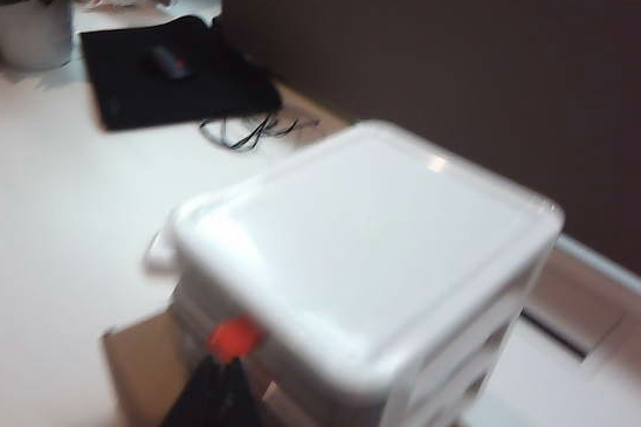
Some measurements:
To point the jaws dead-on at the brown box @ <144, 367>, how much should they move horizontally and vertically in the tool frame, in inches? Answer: 3.3 in to the left, 8.8 in down.
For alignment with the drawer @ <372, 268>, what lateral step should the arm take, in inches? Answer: 2.0 in to the right.
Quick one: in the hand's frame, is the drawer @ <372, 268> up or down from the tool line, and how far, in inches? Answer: 3.2 in down.
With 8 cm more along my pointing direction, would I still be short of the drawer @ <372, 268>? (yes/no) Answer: Yes.
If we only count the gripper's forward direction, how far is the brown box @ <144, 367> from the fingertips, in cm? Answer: About 17.8 cm.
